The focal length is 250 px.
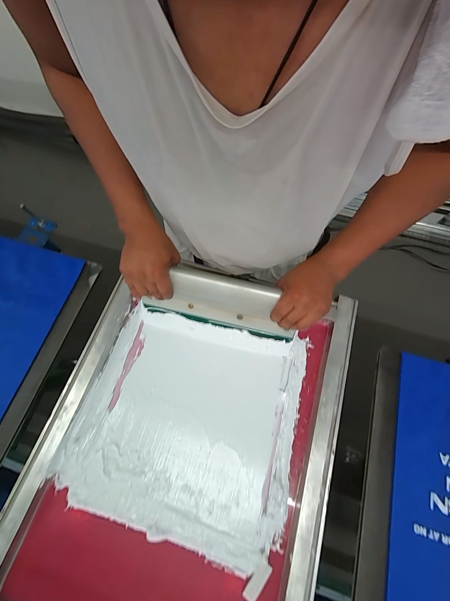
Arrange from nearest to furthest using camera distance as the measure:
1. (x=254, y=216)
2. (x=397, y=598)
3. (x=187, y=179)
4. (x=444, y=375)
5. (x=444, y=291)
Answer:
(x=187, y=179) < (x=254, y=216) < (x=397, y=598) < (x=444, y=375) < (x=444, y=291)

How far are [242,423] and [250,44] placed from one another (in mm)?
479

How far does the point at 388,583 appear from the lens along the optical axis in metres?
0.364

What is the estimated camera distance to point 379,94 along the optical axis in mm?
151

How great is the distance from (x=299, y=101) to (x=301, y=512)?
1.675 feet

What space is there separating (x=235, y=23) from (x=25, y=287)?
2.026ft

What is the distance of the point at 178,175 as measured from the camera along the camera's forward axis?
0.262 m

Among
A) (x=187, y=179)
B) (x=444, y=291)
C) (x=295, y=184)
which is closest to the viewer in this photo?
(x=295, y=184)

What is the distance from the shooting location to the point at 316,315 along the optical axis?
384 mm

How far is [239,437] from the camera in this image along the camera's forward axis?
433 mm

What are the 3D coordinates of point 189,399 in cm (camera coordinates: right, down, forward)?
(-6.5, 18.1, 45.1)

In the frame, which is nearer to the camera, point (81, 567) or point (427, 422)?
point (81, 567)

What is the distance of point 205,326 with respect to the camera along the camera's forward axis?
48.5 cm

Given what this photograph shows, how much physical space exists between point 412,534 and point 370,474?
0.301 ft

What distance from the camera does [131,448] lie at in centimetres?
42.1

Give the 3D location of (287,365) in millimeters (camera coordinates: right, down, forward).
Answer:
(120, 126, 474)

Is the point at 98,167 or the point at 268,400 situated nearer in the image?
the point at 98,167

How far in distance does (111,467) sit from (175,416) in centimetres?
12.9

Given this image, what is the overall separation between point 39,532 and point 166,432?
9.16 inches

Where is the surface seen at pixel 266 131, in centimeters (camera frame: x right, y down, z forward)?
(3.1, -12.8, 18.6)

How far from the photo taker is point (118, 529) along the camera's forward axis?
39.3 cm

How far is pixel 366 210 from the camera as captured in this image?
344mm
